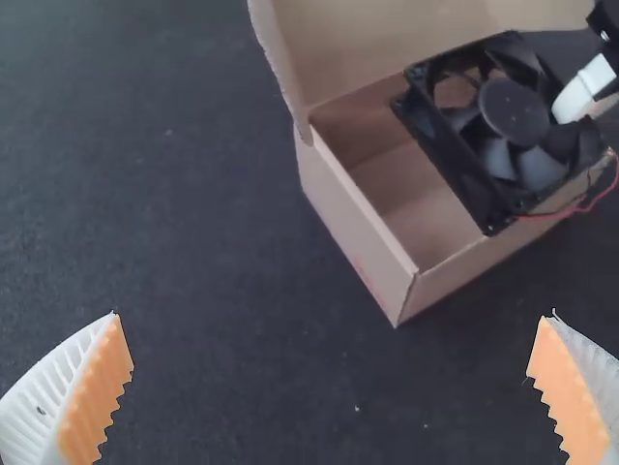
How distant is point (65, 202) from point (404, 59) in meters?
0.29

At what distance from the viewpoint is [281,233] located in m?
0.38

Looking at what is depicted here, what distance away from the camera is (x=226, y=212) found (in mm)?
387

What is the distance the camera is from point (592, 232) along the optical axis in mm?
381

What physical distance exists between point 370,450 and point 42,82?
1.538ft

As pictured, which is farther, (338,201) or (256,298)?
(256,298)

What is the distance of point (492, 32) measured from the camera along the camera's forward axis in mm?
349

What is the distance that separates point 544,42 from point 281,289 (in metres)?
0.36

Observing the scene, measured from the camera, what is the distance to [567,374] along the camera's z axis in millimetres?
103

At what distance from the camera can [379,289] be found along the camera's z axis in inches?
13.24

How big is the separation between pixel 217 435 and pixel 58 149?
28.9 cm

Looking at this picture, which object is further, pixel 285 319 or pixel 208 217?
pixel 208 217

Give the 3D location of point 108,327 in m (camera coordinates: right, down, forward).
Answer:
(-0.054, 0.020, 0.116)

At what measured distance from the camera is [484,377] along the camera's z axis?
333 mm

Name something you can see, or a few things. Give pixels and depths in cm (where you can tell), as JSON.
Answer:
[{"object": "box", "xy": [358, 233], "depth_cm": 31.8}, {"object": "thin red wire", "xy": [568, 212]}]

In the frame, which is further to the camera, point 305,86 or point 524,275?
point 524,275

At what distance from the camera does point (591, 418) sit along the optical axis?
89mm

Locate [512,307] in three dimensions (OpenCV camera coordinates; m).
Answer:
(0.125, 0.046, 0.354)
